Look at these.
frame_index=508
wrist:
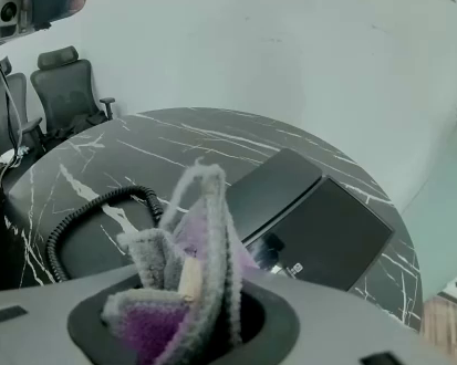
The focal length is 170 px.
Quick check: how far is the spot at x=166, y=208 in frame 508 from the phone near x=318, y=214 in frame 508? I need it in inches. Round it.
7 inches

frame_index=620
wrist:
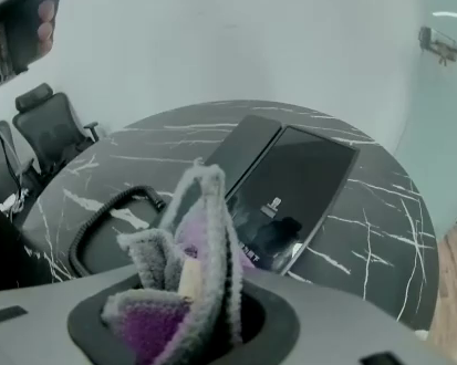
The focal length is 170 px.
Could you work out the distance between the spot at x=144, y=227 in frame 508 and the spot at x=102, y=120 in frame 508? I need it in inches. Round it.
55 inches

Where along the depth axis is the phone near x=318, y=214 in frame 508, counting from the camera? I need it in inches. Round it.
5 inches

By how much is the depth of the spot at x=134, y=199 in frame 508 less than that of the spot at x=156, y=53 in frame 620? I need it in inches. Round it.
18 inches

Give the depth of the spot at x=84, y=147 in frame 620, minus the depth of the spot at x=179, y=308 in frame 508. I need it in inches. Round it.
37 inches

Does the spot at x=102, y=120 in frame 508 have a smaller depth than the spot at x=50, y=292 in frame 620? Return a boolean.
false

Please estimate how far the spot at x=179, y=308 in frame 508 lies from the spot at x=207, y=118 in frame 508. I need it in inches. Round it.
21 inches

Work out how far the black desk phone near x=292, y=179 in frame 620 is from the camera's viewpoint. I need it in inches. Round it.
6 inches

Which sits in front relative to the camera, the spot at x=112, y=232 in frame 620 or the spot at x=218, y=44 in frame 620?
the spot at x=112, y=232 in frame 620

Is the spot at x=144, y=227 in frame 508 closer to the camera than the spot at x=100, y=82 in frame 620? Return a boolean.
true

